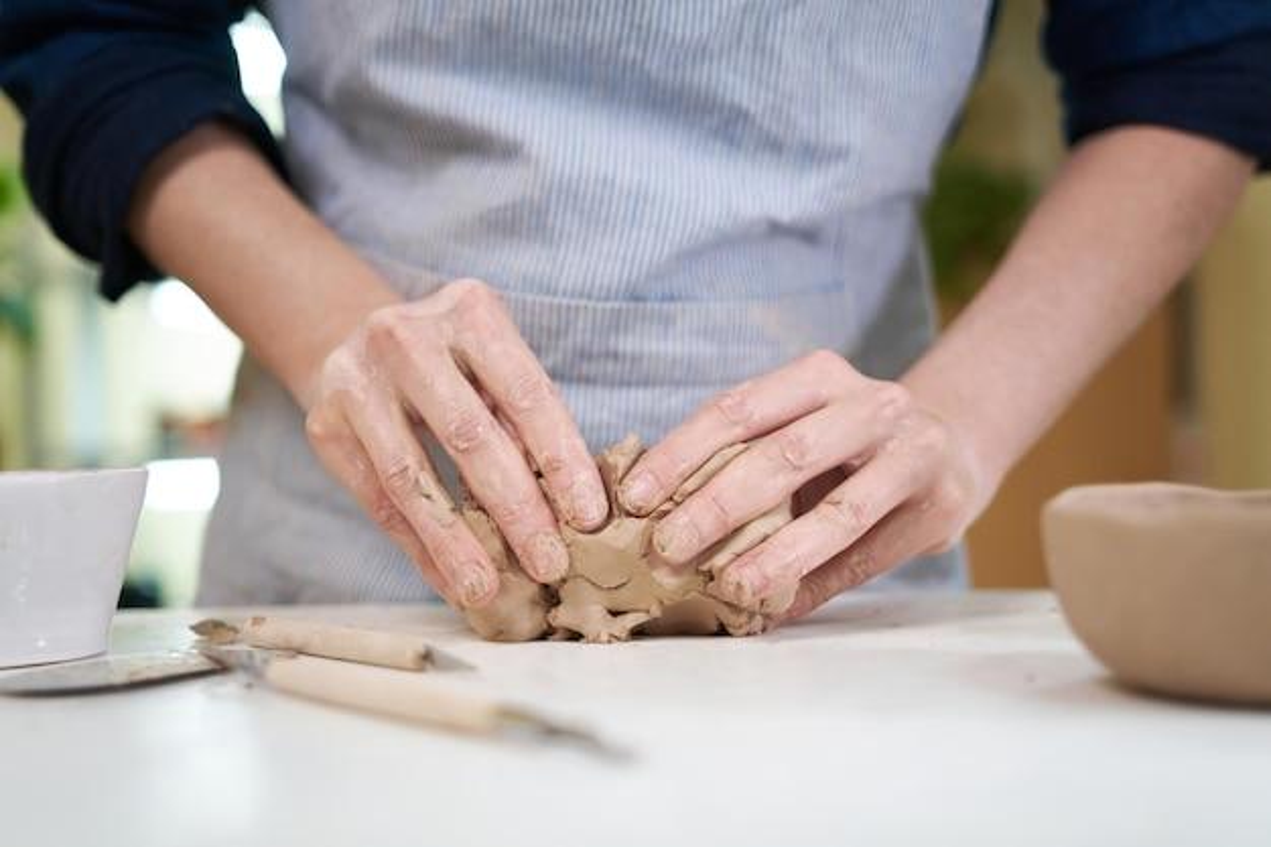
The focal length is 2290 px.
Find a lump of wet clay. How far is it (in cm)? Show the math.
Position in the image: (624, 573)
Edges: (470, 610), (794, 585)
Size in the image = √((794 - 470)² + (610 - 585)²) = 325 px
Physical size ≈ 14.5 cm
Distance from the camera = focal length × physical size / size in the image = 2290 × 14.5 / 325 = 102.2 cm
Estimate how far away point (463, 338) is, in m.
1.034
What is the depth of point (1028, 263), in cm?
125.2
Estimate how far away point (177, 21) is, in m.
1.314
